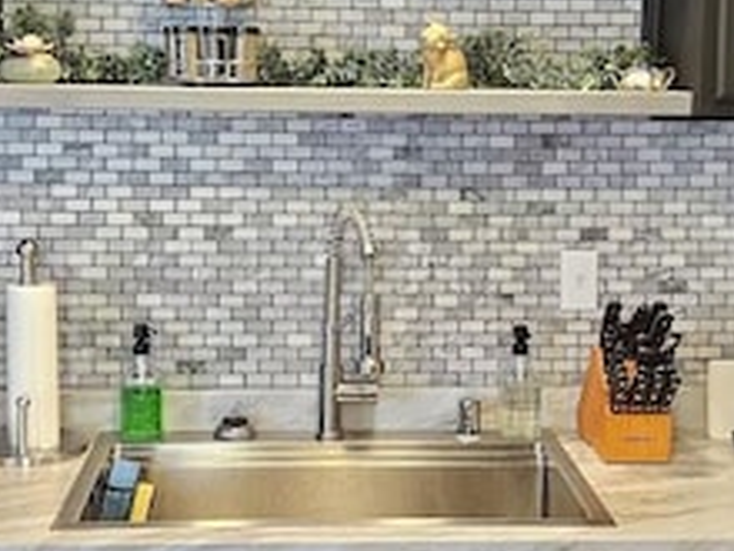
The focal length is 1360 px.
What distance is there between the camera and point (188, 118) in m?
2.55

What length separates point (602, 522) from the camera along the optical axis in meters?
2.10

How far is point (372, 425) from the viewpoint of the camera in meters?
2.62

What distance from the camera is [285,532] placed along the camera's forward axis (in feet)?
6.72

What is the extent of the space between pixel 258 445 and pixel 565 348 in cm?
62

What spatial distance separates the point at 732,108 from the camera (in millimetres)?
2282

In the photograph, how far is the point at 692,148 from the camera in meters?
2.60

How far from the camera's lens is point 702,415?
263 centimetres

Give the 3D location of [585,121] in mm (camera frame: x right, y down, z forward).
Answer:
(421, -296, 2589)

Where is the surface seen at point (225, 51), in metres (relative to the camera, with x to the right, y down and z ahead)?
(-0.25, -0.39, 2.34)

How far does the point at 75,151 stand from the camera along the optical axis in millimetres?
2539

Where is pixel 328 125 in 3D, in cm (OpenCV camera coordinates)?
(-7, -29, 256)

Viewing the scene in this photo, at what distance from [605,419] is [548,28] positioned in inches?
29.0

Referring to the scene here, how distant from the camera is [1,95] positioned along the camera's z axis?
2.23 meters

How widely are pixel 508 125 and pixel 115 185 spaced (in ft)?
2.47

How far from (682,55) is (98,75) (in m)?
1.04

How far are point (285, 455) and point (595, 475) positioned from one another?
0.58 meters

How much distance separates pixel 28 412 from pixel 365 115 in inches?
31.8
